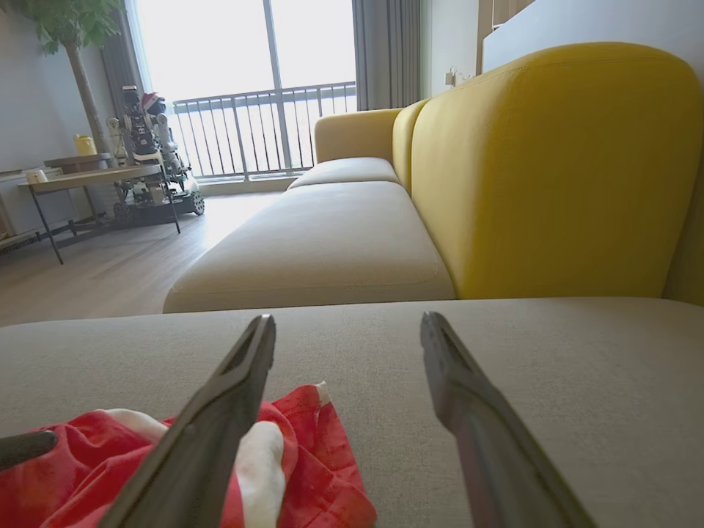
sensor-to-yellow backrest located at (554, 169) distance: 53.7 cm
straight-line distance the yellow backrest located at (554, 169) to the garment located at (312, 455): 52.1 cm
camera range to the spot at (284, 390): 30.3 cm
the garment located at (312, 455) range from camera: 20.6 cm
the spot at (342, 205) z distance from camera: 117.0 cm
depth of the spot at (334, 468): 20.8 cm
